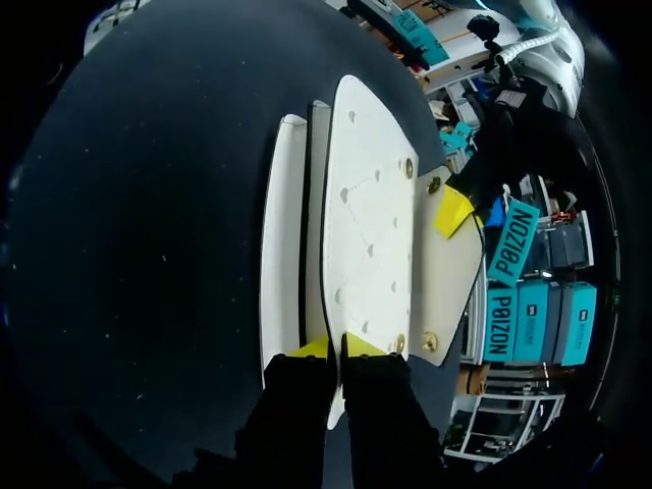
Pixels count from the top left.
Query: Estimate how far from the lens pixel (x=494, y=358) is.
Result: ~0.714 m
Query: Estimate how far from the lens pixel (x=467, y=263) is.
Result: ~0.148 m
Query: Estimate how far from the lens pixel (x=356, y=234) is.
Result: ~0.113 m
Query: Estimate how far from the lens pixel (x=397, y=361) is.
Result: ~0.079 m
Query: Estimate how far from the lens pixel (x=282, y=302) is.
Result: ~0.136 m
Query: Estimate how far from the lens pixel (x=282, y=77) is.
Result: ~0.159 m
